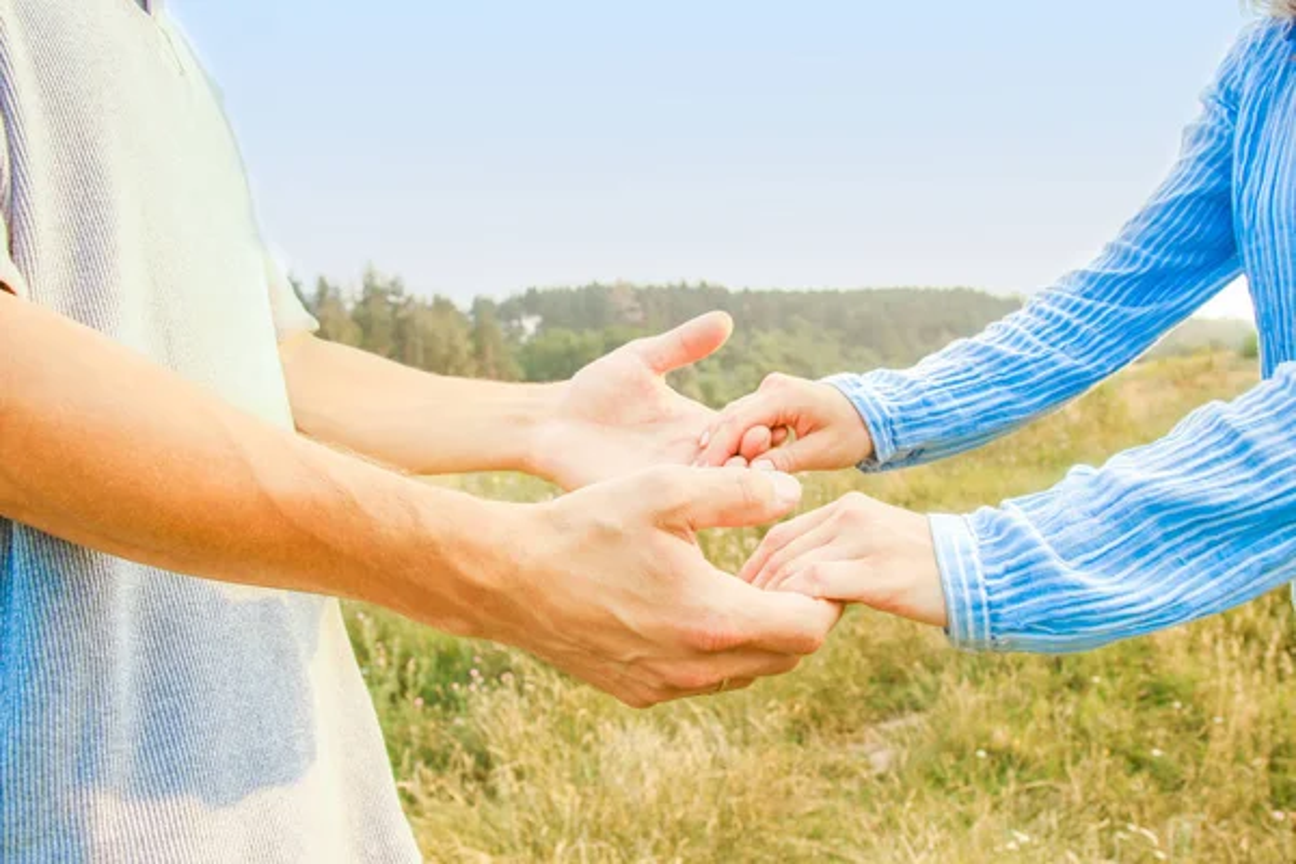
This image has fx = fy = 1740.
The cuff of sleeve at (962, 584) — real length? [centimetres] roughly 9.5 centimetres
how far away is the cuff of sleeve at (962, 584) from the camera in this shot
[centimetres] roughly 122.0 centimetres
